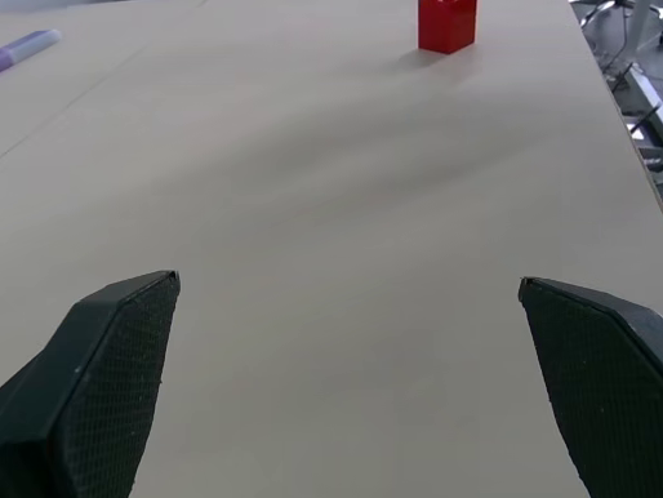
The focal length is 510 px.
Give an estimate of the distance between pixel (404,130) and pixel (470,150). (Unit: centimetres) Reply in plain English.
Close to 4.7 cm.
Check which of pixel (97,312) and pixel (470,150) is farther from the camera. Reply in plain English.
Pixel (470,150) is deeper.
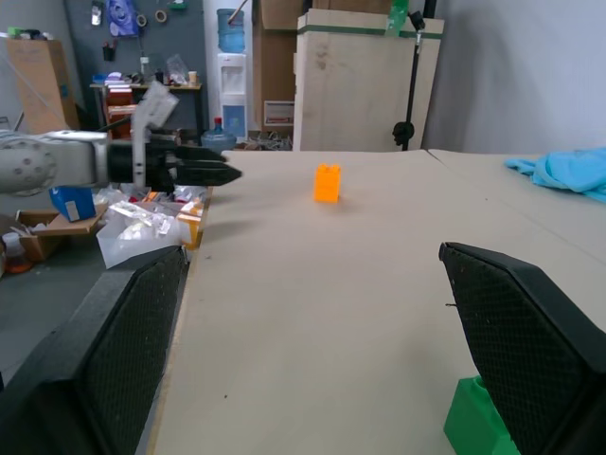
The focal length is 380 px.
Give an estimate of the distance between pixel (440,421) and pixel (187,169). (Unit: centimetres) Reply in plain English.
Close to 34.2 cm.
Check which of pixel (223,322) and pixel (159,116) is farther from the camera. Reply in plain English.
Pixel (159,116) is deeper.
